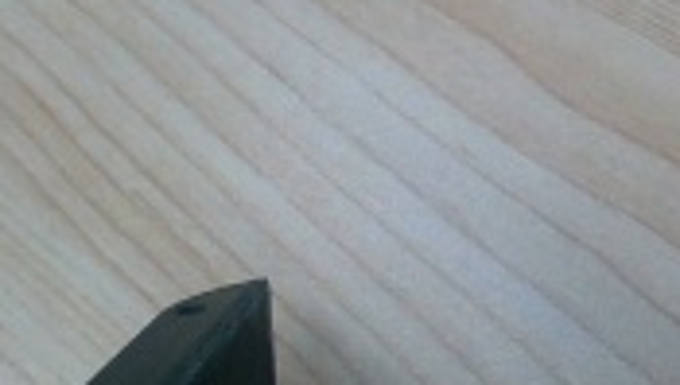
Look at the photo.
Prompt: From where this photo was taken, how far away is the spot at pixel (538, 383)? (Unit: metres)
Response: about 0.11 metres

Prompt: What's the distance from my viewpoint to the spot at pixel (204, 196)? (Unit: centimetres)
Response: about 13 centimetres

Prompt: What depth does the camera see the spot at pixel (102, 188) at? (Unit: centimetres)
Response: about 14 centimetres

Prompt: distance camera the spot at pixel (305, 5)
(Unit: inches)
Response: about 6 inches

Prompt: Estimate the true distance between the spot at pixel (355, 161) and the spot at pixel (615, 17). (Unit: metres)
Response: about 0.05 metres

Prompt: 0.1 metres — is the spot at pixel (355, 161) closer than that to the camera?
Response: no

